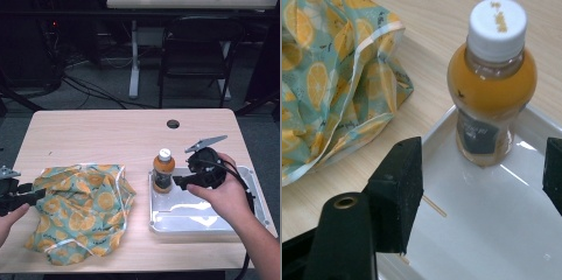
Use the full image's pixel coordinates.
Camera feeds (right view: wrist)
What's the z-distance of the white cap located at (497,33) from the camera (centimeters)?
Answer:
11.9 centimeters
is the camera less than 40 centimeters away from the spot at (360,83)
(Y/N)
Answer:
Y
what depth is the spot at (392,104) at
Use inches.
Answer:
10.3 inches
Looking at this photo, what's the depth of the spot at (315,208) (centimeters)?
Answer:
28.4 centimeters
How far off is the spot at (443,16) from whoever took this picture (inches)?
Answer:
13.9 inches
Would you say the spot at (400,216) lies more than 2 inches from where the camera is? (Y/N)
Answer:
Y
